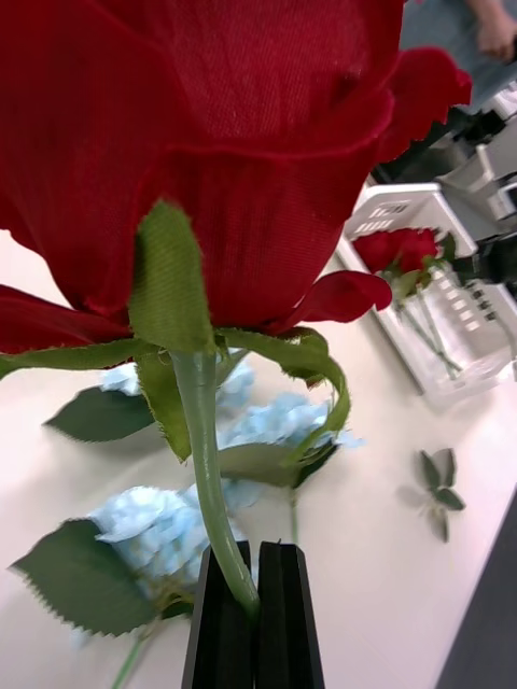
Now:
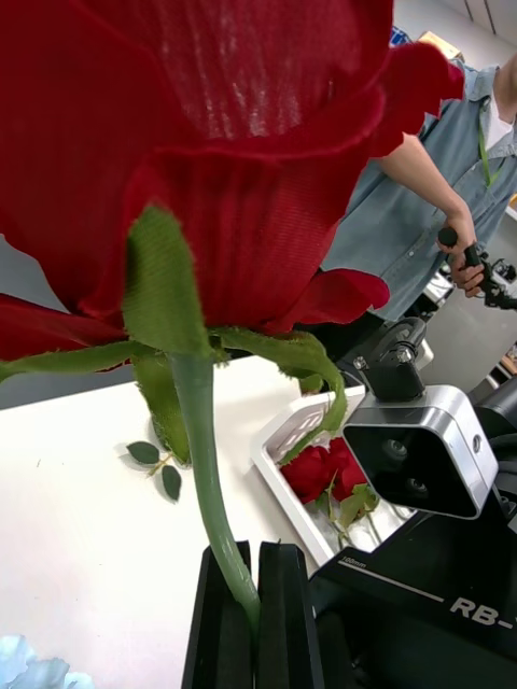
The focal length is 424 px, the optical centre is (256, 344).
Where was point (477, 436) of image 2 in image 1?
out of view
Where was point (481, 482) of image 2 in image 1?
out of view
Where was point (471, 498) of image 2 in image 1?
out of view
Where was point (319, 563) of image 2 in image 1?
[380, 317]
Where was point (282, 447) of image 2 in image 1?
[353, 233]
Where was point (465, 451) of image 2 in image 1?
out of view
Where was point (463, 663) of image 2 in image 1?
out of view
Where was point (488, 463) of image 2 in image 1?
out of view
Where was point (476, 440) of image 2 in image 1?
out of view
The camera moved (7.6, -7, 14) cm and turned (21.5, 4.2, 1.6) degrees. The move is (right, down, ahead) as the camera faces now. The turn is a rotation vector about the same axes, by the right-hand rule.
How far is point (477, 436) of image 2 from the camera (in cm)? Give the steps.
Same point in image 1: out of view, so can't triangulate
Depth ≈ 14.2 cm
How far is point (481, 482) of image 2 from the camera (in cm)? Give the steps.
Same point in image 1: out of view, so can't triangulate
Depth ≈ 14.0 cm
